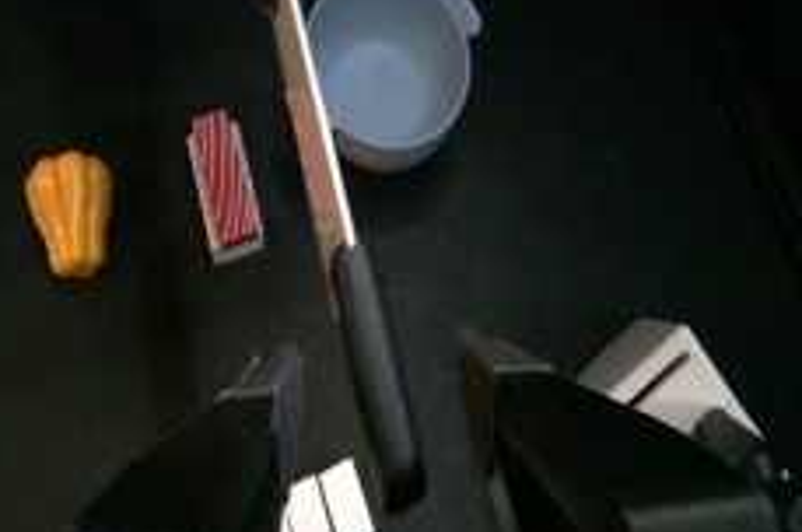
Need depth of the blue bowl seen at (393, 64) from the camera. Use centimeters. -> 52.1 cm
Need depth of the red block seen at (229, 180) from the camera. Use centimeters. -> 44.6 cm
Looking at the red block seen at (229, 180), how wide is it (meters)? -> 0.044 m
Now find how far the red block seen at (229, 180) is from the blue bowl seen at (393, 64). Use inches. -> 7.2 in
